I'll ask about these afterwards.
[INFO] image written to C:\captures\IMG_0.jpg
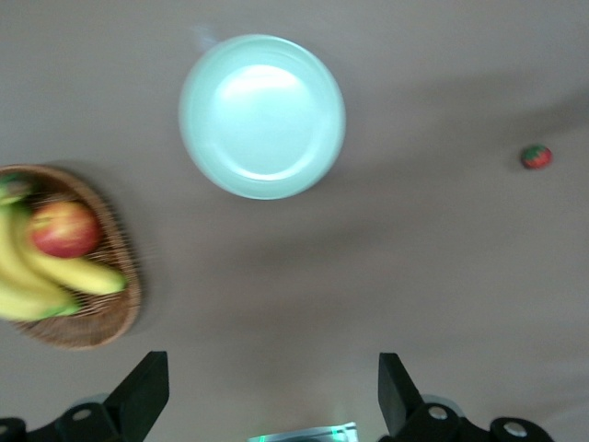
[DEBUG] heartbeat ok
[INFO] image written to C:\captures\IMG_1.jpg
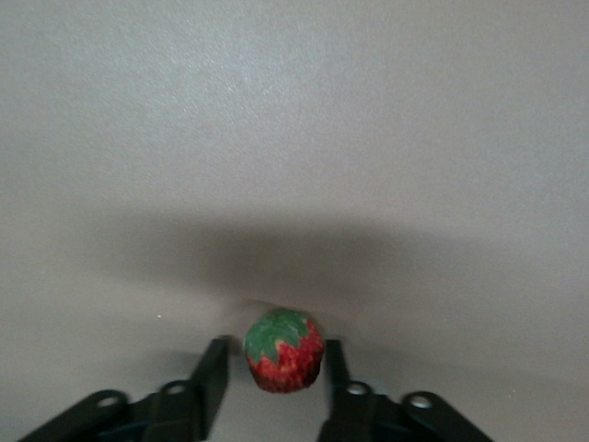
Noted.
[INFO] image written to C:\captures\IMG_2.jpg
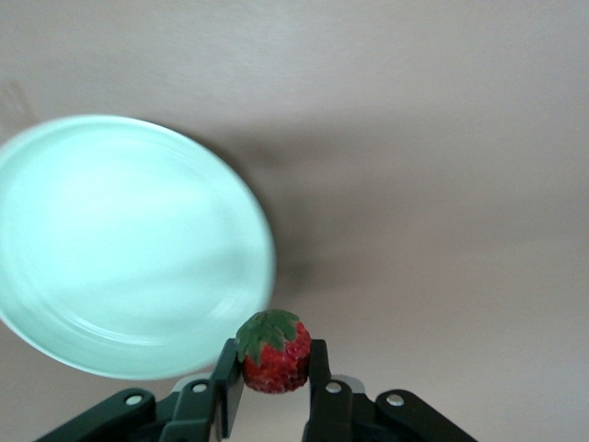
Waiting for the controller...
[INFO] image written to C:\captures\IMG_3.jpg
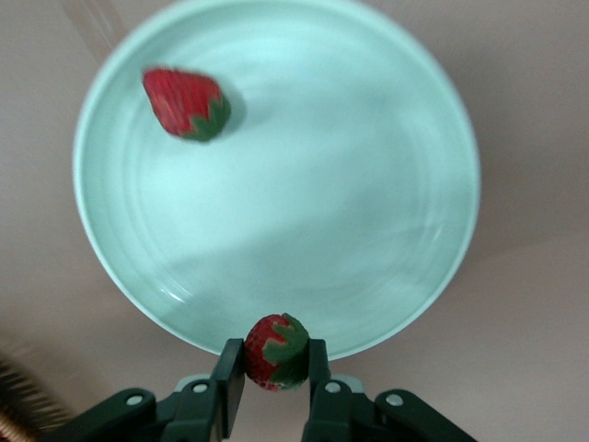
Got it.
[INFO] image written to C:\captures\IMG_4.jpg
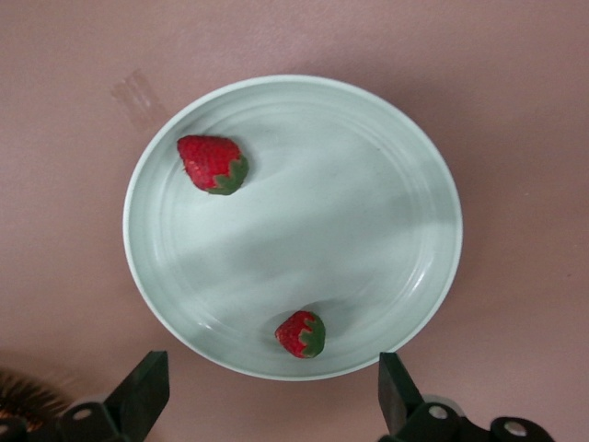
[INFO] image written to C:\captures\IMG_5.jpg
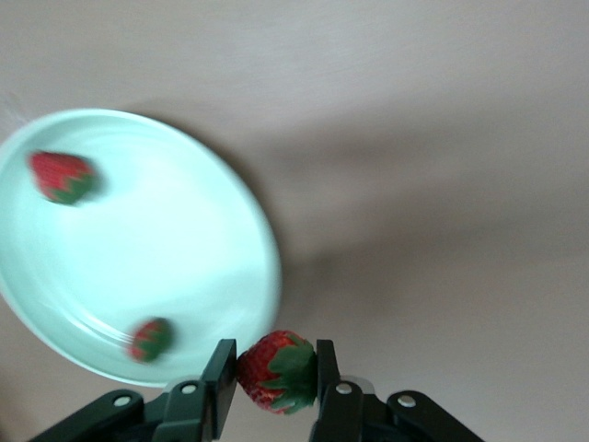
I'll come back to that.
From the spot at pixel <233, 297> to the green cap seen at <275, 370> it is 4.5 inches.
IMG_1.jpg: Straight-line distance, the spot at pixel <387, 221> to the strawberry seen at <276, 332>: 2.6 inches.
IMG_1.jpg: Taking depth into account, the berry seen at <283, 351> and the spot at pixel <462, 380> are 3.8 inches apart.
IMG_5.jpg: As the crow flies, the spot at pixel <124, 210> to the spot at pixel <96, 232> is 1.2 inches.
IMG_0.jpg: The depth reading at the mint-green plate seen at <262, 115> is 18.2 inches.
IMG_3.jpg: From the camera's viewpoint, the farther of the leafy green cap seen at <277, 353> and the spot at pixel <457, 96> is the spot at pixel <457, 96>.
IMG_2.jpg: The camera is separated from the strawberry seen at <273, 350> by 5.2 inches.
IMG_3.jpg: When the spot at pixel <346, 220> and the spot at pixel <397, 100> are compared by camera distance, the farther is the spot at pixel <346, 220>.
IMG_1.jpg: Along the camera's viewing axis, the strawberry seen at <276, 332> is 5.3 inches out.
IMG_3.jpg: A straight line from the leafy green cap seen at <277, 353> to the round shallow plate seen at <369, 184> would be 4.0 inches long.
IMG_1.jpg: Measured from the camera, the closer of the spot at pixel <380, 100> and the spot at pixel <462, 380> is the spot at pixel <380, 100>.
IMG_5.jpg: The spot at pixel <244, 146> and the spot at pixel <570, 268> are 8.8 inches apart.
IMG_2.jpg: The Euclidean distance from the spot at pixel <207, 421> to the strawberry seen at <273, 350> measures 1.6 inches.
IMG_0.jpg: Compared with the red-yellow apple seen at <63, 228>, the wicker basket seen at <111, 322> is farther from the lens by 3.5 inches.
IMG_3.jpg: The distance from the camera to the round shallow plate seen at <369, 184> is 7.6 inches.
